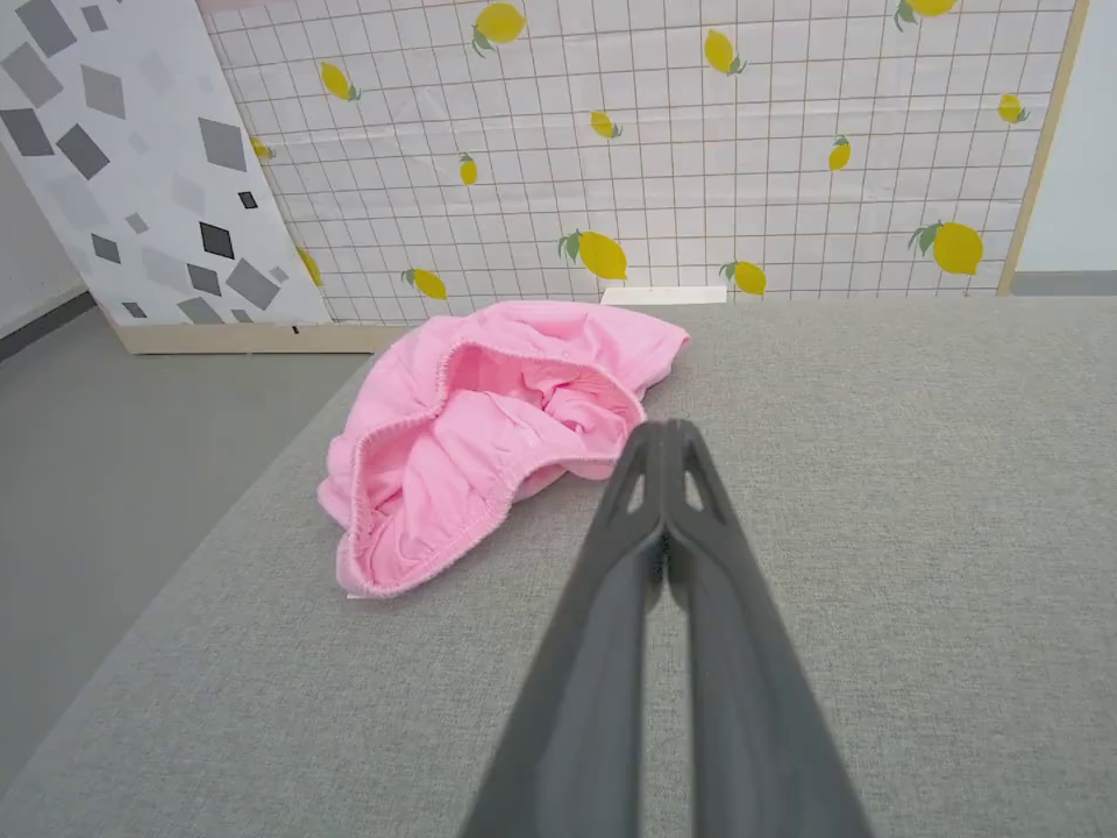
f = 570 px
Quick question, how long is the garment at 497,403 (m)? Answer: 0.215 metres
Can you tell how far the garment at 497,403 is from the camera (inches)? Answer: 12.1 inches
